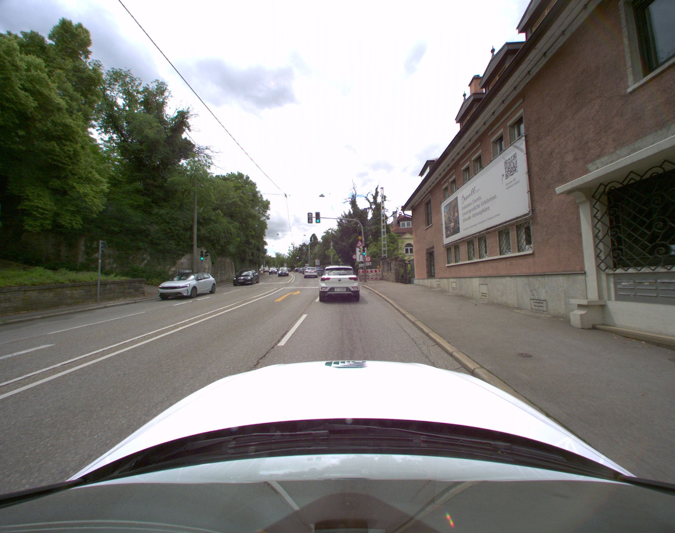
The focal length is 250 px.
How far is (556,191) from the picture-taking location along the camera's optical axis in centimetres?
531

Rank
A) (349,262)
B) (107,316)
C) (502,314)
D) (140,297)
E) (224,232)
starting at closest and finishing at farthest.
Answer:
1. (502,314)
2. (107,316)
3. (140,297)
4. (224,232)
5. (349,262)

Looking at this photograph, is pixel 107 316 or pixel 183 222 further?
pixel 183 222

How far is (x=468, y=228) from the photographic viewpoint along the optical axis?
979 centimetres

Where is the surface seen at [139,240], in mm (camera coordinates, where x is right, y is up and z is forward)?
(-16685, 2015, 20791)

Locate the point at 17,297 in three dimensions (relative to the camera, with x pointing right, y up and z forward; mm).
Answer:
(-5208, -506, 4045)

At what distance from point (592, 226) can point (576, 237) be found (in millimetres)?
413

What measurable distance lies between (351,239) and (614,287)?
29.4 meters

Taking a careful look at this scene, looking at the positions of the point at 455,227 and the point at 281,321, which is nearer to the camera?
the point at 281,321

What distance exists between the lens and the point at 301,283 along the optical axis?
23333 millimetres

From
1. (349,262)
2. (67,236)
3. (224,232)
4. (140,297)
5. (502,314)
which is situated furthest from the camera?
(349,262)

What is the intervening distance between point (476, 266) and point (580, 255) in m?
4.27

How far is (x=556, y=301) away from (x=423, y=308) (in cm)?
339

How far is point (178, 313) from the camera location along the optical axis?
30.4ft

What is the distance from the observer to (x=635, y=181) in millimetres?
4212

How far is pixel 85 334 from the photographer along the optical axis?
22.1 ft

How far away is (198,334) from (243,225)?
29.3m

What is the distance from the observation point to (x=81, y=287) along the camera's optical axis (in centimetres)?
1153

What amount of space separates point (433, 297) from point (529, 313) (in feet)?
14.6

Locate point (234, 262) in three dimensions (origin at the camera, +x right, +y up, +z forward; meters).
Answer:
(-14.26, 0.35, 33.32)

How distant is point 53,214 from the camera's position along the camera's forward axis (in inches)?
505

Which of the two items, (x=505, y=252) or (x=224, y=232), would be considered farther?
(x=224, y=232)

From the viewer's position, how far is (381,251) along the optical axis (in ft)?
98.2
